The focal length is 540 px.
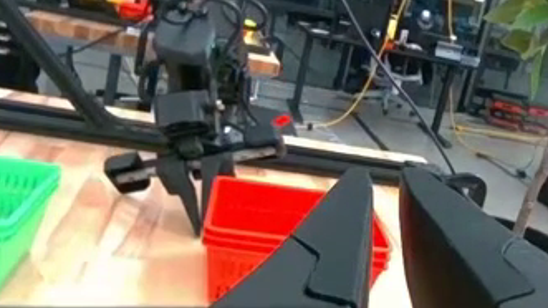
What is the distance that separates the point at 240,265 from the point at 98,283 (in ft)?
0.386

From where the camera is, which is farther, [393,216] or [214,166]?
[393,216]

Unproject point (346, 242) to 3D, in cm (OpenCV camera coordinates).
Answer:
(1.0, 1.2, 7.4)

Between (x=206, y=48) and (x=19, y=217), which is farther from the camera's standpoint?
(x=206, y=48)

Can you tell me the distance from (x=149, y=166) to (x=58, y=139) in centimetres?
19.7

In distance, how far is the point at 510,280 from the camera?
0.200 ft

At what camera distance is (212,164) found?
1.945 feet

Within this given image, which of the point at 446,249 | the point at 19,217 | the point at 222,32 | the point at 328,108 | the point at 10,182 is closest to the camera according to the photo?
the point at 446,249

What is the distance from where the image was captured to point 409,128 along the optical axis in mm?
4612

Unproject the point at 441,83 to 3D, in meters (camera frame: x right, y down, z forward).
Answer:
(1.428, -0.597, 4.451)

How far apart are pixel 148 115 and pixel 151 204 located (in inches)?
12.64

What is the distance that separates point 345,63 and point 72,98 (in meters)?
4.062

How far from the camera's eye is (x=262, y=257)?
0.434 meters

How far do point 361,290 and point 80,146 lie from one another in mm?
718

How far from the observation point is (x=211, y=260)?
1.434ft

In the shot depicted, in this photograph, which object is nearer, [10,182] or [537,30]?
[537,30]

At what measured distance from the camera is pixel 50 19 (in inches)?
67.73

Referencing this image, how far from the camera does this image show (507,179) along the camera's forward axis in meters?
3.786

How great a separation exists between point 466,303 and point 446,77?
462.2 cm

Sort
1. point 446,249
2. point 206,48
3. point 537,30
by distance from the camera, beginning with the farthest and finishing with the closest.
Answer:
point 206,48
point 537,30
point 446,249

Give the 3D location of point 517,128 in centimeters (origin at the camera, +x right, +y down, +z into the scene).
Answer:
(217.3, -22.2, 459.3)

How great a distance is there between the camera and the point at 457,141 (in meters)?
4.556

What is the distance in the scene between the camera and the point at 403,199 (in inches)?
3.93
